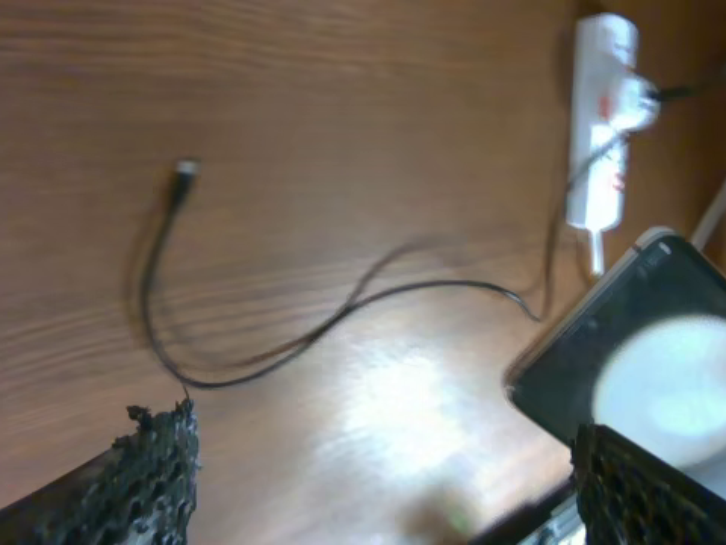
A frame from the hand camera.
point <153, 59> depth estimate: 282 mm.
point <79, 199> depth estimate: 276 mm.
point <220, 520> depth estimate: 358 mm.
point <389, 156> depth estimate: 378 mm.
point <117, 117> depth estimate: 278 mm.
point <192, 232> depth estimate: 311 mm.
